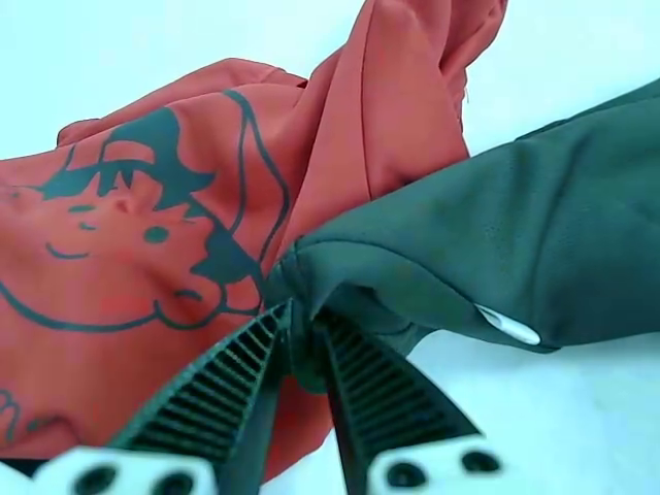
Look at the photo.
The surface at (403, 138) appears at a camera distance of 162mm.
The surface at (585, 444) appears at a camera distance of 155mm.
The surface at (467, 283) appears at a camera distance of 147mm.
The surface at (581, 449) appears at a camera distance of 155mm.
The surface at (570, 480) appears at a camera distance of 154mm.
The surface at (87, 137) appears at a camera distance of 227mm.
